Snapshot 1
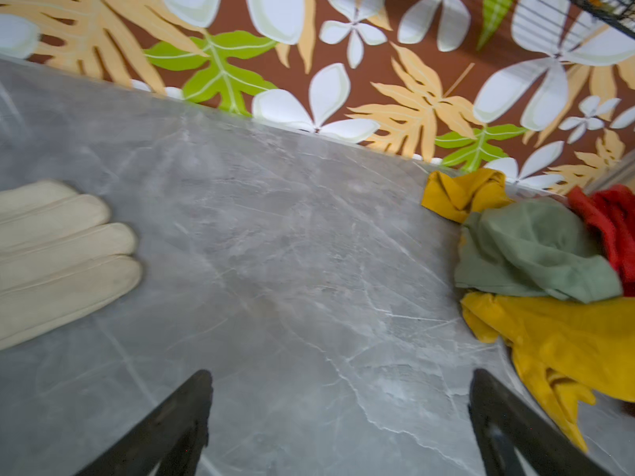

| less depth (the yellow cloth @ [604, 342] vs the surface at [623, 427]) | The yellow cloth @ [604, 342] |
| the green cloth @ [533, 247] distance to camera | 254 mm |
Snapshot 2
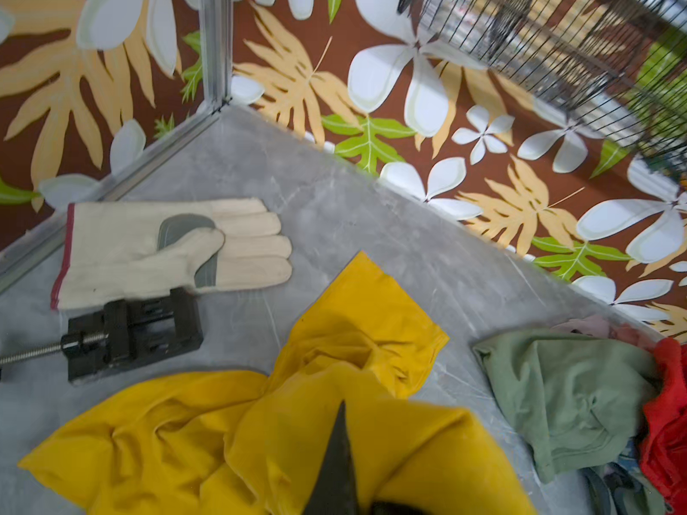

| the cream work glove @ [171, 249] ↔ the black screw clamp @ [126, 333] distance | 105 mm |
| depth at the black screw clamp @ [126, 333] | 292 mm |
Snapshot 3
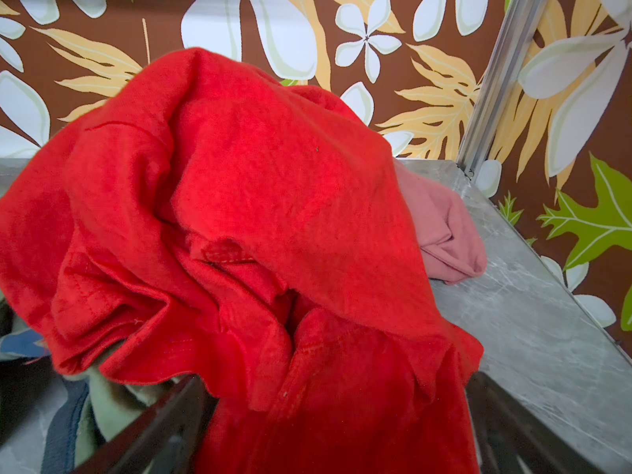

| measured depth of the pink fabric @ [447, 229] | 237 mm |
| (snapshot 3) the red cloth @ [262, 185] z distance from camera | 120 mm |
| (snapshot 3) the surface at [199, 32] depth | 375 mm |
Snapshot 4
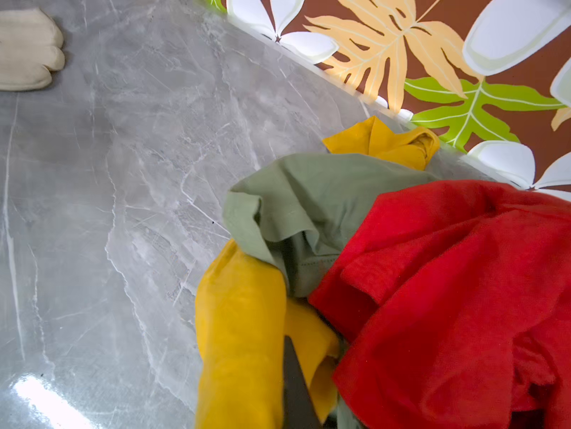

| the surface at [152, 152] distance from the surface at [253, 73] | 205 mm |
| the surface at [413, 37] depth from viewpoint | 351 mm |
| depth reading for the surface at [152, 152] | 313 mm |
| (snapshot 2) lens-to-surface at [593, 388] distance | 361 mm |
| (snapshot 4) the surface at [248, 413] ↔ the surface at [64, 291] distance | 290 mm |
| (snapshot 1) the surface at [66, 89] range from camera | 376 mm |
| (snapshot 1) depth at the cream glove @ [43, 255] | 245 mm |
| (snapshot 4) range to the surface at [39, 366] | 218 mm |
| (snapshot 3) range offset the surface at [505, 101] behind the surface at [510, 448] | 333 mm |
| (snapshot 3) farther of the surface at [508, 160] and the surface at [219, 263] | The surface at [508, 160] |
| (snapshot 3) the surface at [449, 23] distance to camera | 367 mm |
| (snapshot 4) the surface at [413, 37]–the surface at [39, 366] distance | 574 mm |
